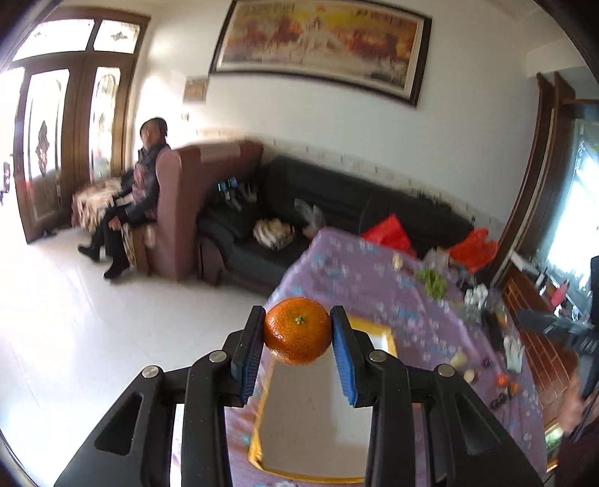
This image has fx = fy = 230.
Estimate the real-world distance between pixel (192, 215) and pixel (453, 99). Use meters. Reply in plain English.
Measured in 3D, the distance from pixel (192, 215) to pixel (453, 99) is 2.17 m.
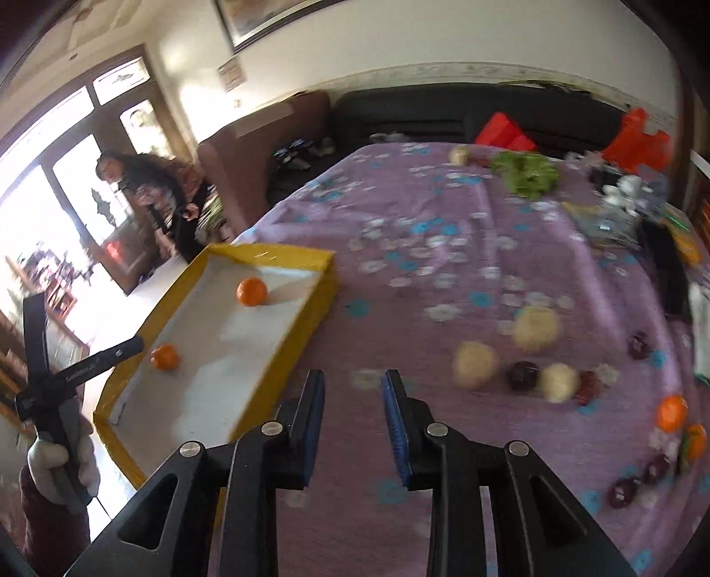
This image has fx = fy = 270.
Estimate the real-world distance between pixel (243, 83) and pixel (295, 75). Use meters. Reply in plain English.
Measured in 3D, the distance from pixel (243, 83) to pixel (295, 75) is 0.58 m.
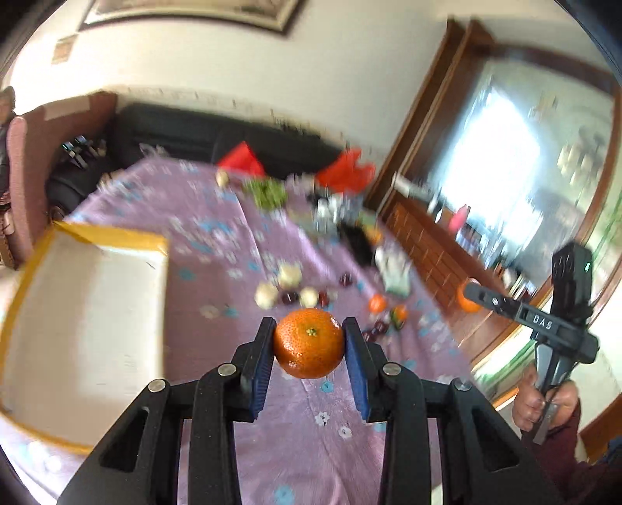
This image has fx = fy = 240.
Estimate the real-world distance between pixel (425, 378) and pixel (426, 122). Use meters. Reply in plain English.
Measured in 3D, the distance from pixel (425, 378) to pixel (426, 122) is 1.66 m.
